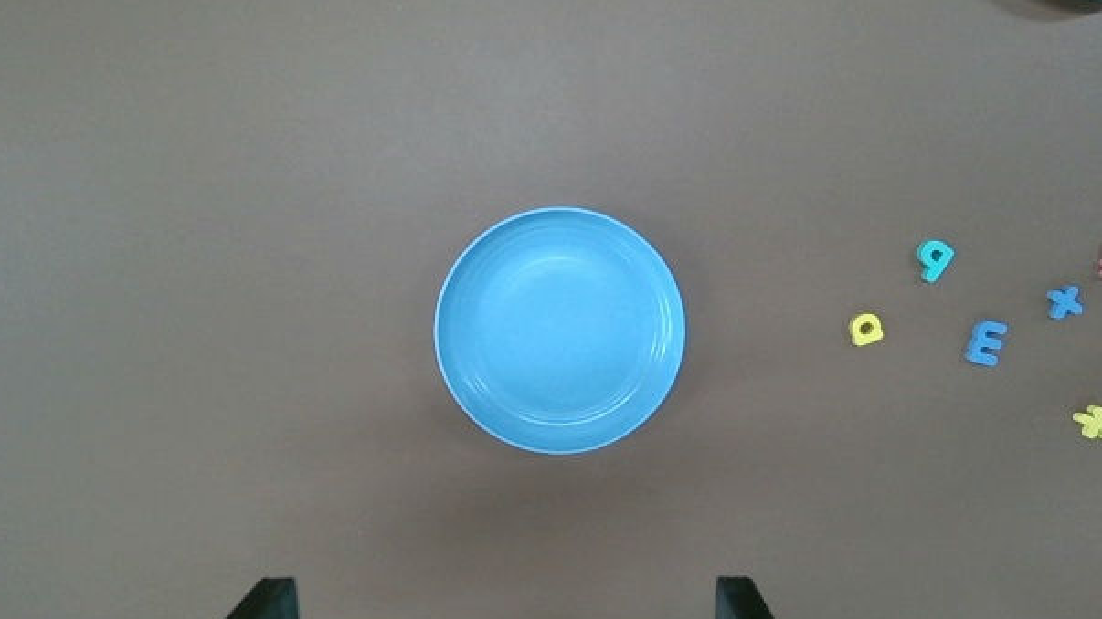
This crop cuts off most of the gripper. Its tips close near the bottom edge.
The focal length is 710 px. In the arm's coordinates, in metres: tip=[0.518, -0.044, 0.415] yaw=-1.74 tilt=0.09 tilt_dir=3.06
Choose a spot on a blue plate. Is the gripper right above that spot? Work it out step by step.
Blue plate: at (558, 316)
Going straight down, the gripper lands at: (536, 312)
Offset right in the picture ≈ 0.017 m
Offset up in the picture ≈ -0.004 m
Picture right, in the arm's axes = (cos(yaw), sin(yaw)) = (cos(-1.74), sin(-1.74)) = (-0.168, -0.986)
Picture up, in the arm's axes = (-sin(yaw), cos(yaw)) = (0.986, -0.168)
Move = offset right · picture right + offset up · picture up = 0.017 · (-0.168, -0.986) + (-0.004) · (0.986, -0.168) = (-0.007, -0.016) m
Target = tip + move = (0.518, -0.044) + (-0.007, -0.016) = (0.511, -0.060) m
Distance to move = √((-0.007)² + (-0.016)²) = 0.017 m
Lined up (within 0.02 m)? 0.017 < 0.02, so yes
